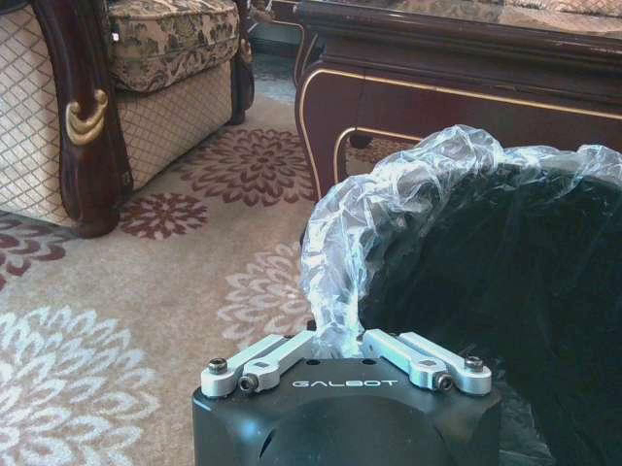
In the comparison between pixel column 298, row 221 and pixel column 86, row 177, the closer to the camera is pixel column 86, row 177.
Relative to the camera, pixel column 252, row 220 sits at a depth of 39.5 in.
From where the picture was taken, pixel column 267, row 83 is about 82.8 in away.
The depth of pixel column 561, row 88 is 23.6 in.
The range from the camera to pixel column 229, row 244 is 36.1 in.
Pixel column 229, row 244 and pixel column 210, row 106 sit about 23.4 in from each other.
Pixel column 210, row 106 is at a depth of 50.0 in.
